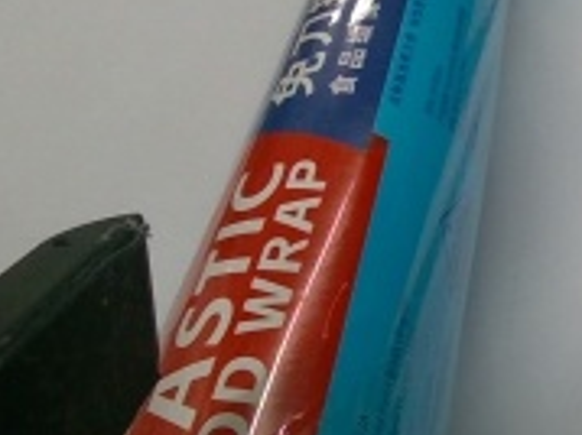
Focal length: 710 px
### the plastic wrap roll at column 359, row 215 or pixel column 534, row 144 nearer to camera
I'd say the plastic wrap roll at column 359, row 215.

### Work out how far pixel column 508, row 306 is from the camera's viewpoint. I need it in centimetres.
It's 17.2 cm away.

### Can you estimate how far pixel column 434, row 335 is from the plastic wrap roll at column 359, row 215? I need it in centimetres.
2.7 cm or so.

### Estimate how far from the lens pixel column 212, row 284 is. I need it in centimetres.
Approximately 13.3 cm.

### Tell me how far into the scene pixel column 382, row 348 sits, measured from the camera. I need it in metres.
Its depth is about 0.124 m.

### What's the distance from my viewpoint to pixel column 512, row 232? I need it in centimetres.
Its depth is about 18.5 cm.

